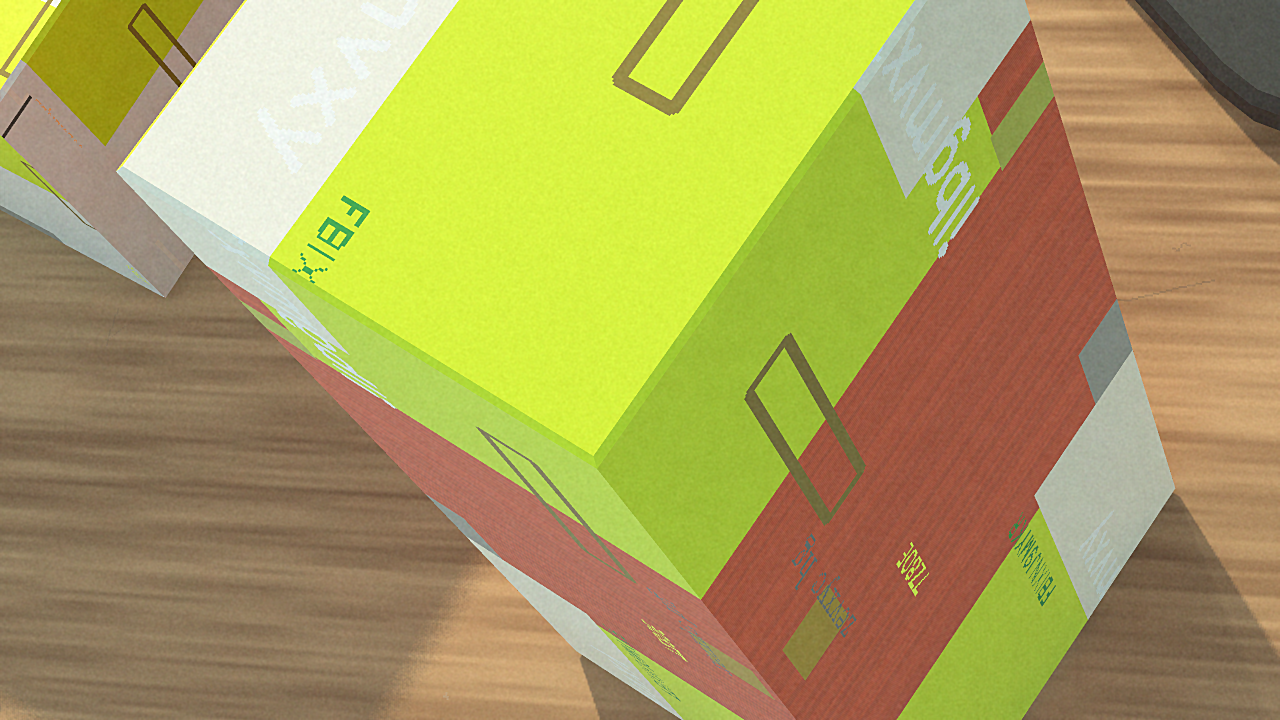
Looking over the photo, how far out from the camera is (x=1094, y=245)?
40.0 cm

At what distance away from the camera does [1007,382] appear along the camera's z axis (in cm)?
39.8

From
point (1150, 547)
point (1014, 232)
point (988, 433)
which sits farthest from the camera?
point (1150, 547)

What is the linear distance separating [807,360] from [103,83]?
19.9 cm

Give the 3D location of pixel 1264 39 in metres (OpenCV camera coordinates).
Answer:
(0.100, -0.051, 0.500)

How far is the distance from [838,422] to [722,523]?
2.2 centimetres

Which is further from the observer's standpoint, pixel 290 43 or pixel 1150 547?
pixel 1150 547

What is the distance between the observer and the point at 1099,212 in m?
0.508

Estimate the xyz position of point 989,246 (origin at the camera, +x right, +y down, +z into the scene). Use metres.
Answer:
(0.041, -0.013, 0.370)

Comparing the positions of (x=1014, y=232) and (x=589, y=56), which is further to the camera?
(x=1014, y=232)

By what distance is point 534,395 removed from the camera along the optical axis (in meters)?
0.315

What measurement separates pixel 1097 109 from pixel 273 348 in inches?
5.75

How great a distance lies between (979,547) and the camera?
42.1 centimetres

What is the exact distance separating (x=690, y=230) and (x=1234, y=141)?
0.211 meters

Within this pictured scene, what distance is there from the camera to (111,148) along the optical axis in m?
0.514

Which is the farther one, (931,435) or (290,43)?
(931,435)

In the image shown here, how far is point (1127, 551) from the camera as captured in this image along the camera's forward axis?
48.1 centimetres

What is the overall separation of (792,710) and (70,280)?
8.26 inches

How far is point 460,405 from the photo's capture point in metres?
0.332

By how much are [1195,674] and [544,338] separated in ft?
0.626

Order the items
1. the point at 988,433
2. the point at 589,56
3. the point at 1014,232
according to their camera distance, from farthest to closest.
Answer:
the point at 988,433
the point at 1014,232
the point at 589,56

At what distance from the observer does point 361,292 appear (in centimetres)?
32.4

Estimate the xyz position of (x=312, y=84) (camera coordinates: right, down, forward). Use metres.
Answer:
(-0.035, -0.030, 0.336)
